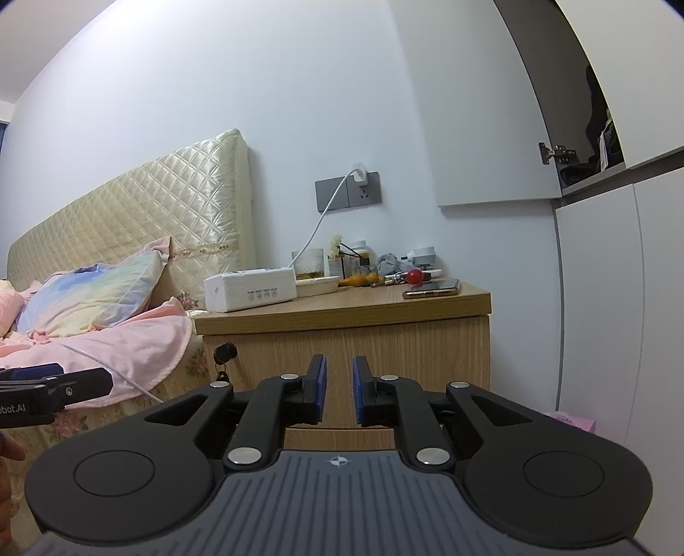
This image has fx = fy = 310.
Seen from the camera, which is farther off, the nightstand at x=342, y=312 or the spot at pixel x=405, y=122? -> The spot at pixel x=405, y=122 is further away.
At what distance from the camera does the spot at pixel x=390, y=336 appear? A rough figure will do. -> It's 38 centimetres away.
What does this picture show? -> A black robot gripper faces a wooden bedside cabinet with various small items on top, between a bed with a padded headboard and a white wardrobe.
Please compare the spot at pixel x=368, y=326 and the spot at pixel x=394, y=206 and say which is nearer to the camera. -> It looks like the spot at pixel x=368, y=326 is nearer.
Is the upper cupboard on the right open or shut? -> The upper cupboard is open.
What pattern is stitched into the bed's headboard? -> A quilted diamond pattern
